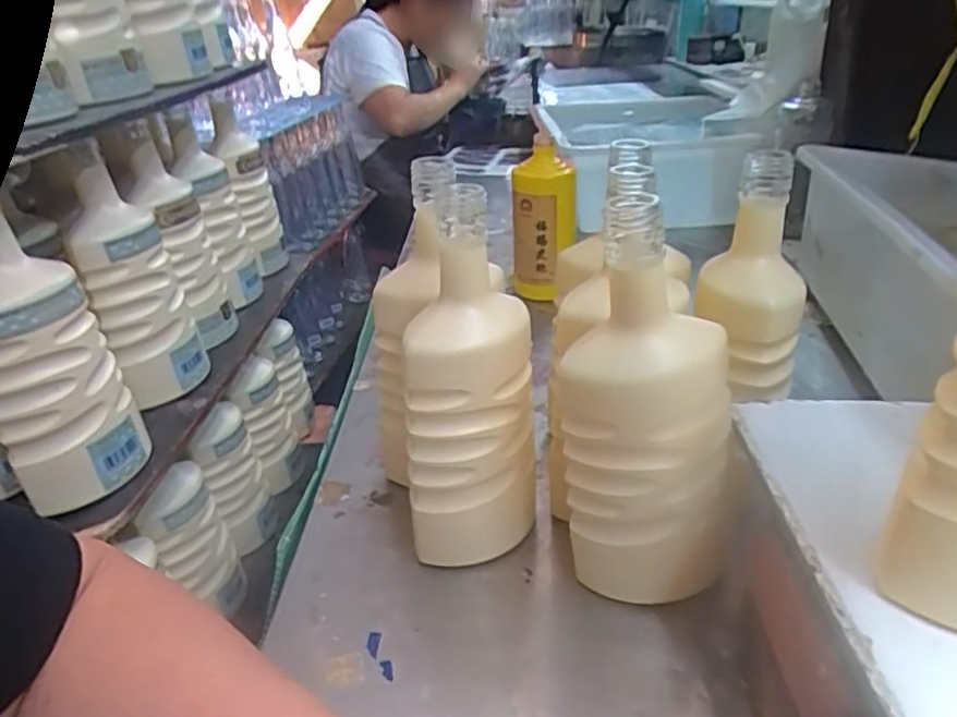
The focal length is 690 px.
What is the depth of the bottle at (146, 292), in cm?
62.5
